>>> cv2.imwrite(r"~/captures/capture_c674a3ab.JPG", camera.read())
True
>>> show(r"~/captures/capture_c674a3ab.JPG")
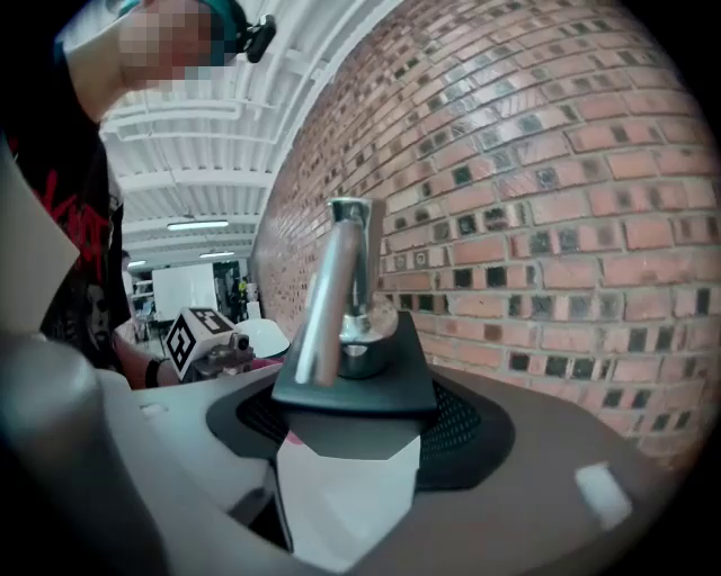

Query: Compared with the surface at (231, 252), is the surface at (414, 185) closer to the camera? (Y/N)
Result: Y
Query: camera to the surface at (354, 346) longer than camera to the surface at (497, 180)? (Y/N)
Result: N
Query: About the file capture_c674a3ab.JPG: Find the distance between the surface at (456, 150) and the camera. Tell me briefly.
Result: I'd say 32.5 centimetres.
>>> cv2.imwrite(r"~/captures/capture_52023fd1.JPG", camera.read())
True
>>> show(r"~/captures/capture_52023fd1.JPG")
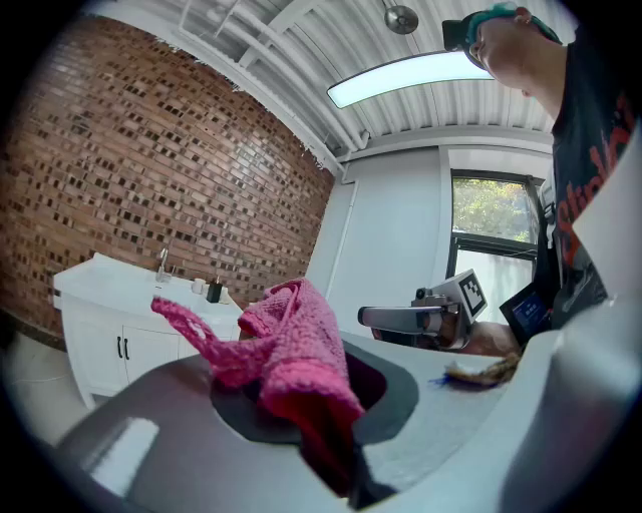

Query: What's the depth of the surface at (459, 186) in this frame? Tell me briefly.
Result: Estimated at 125.4 centimetres.
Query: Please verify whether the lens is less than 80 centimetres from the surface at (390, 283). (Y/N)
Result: N
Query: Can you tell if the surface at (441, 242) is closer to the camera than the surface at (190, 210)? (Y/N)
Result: N
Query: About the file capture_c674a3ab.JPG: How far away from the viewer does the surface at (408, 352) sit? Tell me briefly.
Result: Around 9.3 centimetres.
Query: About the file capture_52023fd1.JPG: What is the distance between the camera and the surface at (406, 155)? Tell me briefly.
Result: About 151.8 centimetres from the camera.
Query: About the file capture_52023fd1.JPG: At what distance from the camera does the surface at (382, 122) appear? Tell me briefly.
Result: 146.2 centimetres.
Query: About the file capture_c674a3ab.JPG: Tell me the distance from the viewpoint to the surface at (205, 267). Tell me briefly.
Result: Somewhere near 242.7 centimetres.
